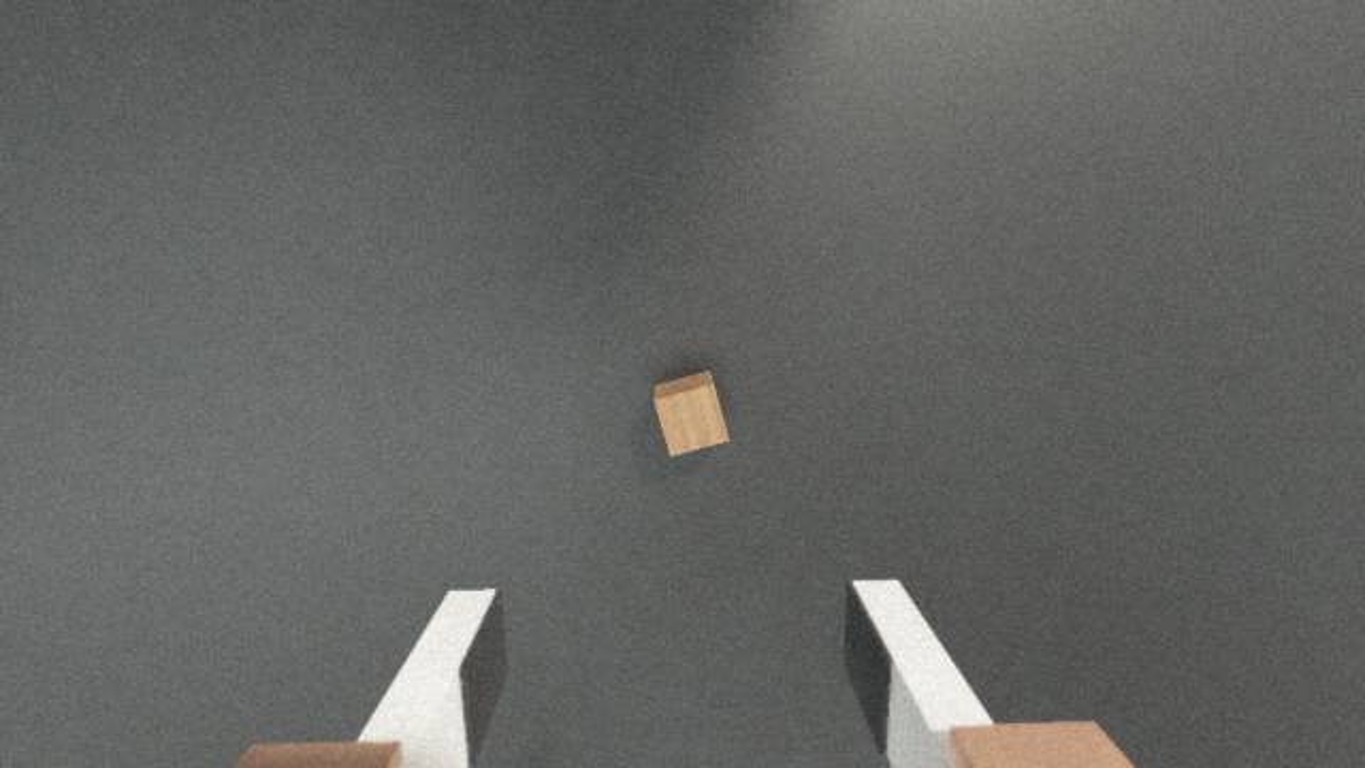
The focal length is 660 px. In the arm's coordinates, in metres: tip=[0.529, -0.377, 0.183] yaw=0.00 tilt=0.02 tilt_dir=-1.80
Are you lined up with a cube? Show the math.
Cube: pixel (689, 412)
Where the gripper would land: (673, 403)
Offset right in the picture ≈ 0.008 m
Offset up in the picture ≈ -0.004 m
Picture right, in the arm's axes = (cos(yaw), sin(yaw)) = (cos(0.00), sin(0.00)) = (1.000, 0.000)
Picture up, in the arm's axes = (-sin(yaw), cos(yaw)) = (0.000, 1.000)
Move = offset right × picture right + offset up × picture up = 0.008 × (1.000, 0.000) + (-0.004) × (0.000, 1.000) = (0.008, -0.004) m
Goal = tip + move = (0.529, -0.377) + (0.008, -0.004) = (0.537, -0.381) m
Distance to move = √(0.008² + (-0.004)²) = 0.009 m
Lined up (within 0.02 m)? 0.009 < 0.02, so yes
